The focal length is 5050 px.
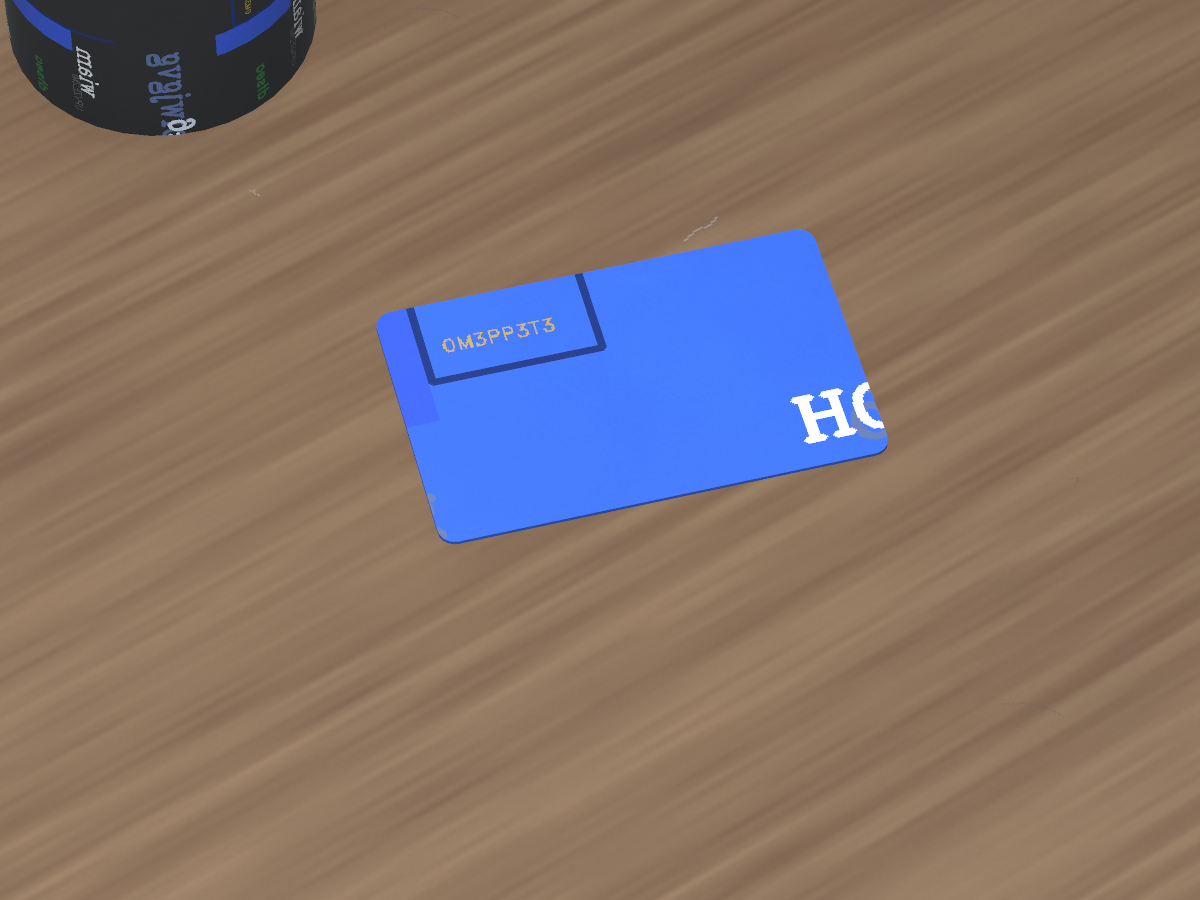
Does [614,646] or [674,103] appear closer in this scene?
[614,646]

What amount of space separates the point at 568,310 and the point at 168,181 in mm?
83

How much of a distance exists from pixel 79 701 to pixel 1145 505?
19.9 centimetres

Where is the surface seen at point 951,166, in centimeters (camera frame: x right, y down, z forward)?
(6.8, -5.5, 97.6)

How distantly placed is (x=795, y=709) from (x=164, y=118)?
17.3cm

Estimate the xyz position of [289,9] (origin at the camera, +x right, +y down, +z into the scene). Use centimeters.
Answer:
(-5.9, -8.4, 96.3)

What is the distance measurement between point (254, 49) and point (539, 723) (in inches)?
5.85

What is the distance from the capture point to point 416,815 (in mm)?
890

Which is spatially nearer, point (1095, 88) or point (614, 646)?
point (614, 646)

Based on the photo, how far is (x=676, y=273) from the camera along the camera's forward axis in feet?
3.147

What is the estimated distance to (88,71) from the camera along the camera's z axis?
3.142 ft

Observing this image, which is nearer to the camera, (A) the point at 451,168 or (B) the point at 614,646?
(B) the point at 614,646

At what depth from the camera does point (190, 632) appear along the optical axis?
0.911 meters

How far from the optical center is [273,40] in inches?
37.92

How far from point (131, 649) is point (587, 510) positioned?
8.8 centimetres

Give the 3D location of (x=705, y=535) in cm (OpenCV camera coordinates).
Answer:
(1.9, 1.6, 92.5)

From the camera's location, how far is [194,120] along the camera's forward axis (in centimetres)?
96.8

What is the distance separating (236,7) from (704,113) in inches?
3.82

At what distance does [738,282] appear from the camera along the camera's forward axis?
0.958 meters

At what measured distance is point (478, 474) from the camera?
93.1 centimetres

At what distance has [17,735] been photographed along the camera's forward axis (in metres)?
0.898
